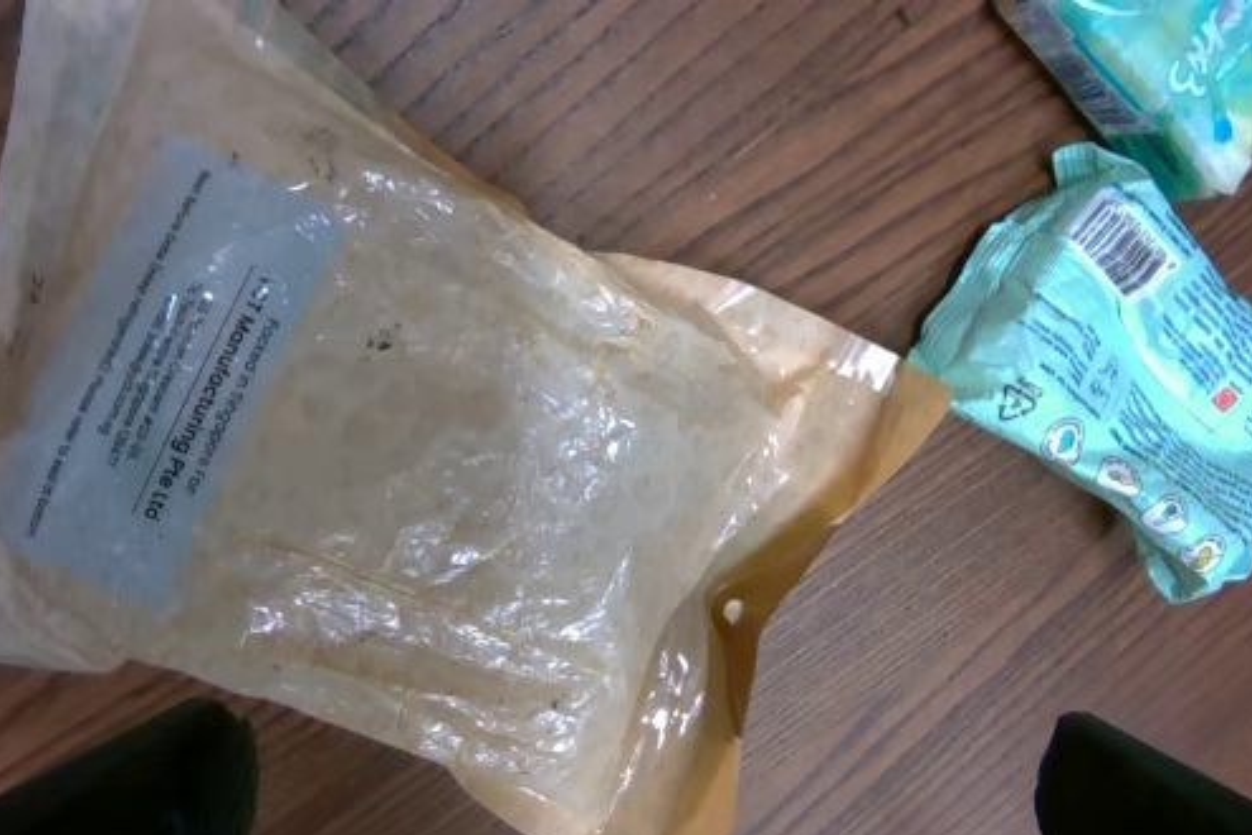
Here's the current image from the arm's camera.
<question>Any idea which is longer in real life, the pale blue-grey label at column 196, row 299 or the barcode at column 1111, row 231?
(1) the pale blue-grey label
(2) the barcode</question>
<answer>(1)</answer>
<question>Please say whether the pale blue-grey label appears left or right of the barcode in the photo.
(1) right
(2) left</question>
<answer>(2)</answer>
